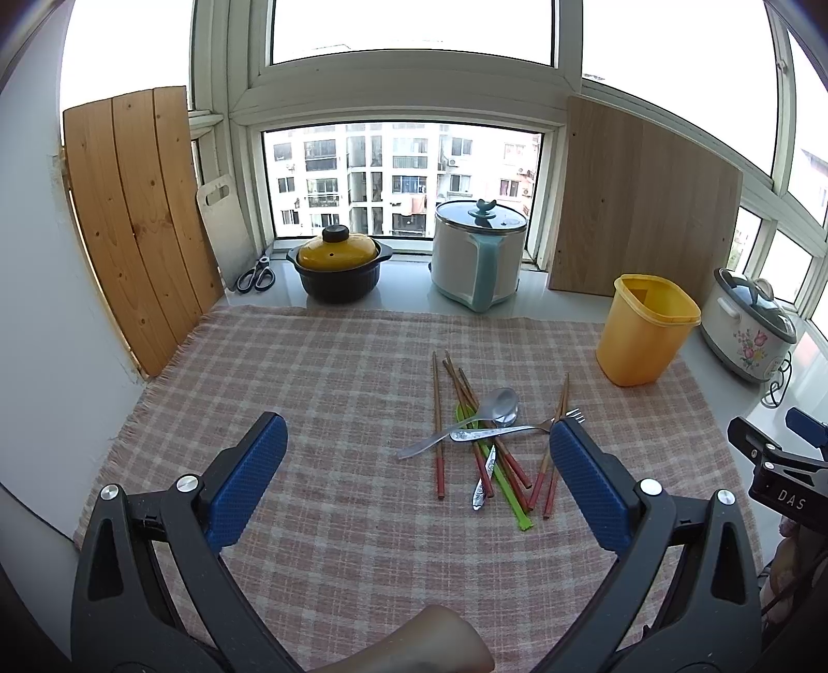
more distant: the yellow lid at (335, 251) or the steel spoon at (498, 405): the yellow lid
depth to the fork: 33.5 cm
the yellow lid at (335, 251) measured length: 13.7 cm
the yellow tub z distance from camera: 32.4 cm
